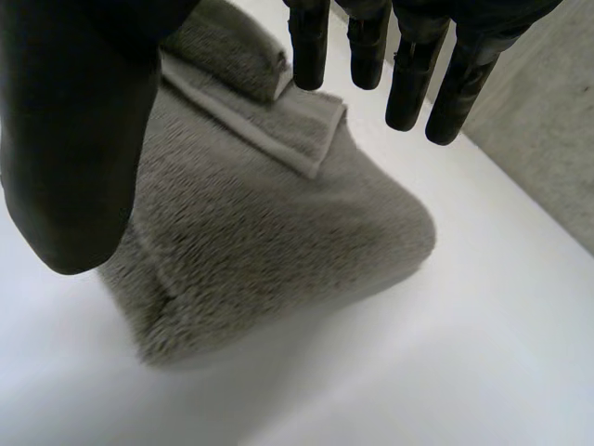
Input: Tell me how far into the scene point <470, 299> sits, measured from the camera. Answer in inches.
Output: Maybe 12.0 in.
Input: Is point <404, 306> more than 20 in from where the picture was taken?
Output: no
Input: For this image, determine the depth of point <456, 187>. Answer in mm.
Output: 443 mm.
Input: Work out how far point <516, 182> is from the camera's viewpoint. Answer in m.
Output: The depth is 0.586 m.
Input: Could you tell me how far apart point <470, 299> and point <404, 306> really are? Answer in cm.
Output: That's roughly 7.0 cm.
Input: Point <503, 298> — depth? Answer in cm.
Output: I'd estimate 32.3 cm.
